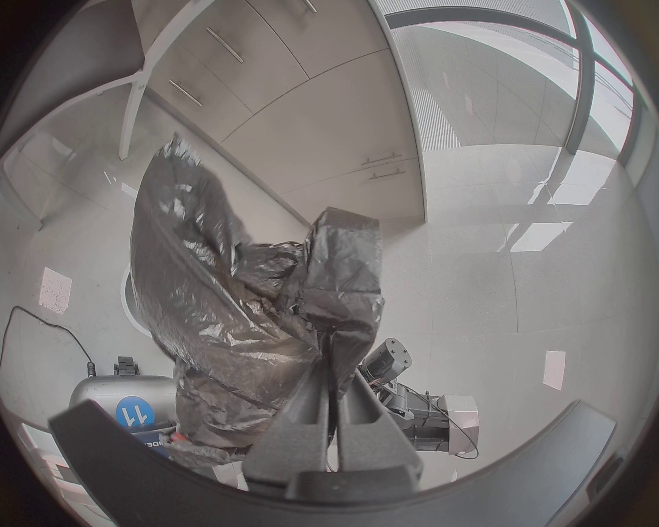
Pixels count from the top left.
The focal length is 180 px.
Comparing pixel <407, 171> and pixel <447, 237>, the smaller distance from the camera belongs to pixel <407, 171>.
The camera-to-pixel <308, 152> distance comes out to 59.8 cm.
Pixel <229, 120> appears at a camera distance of 46.4 cm.
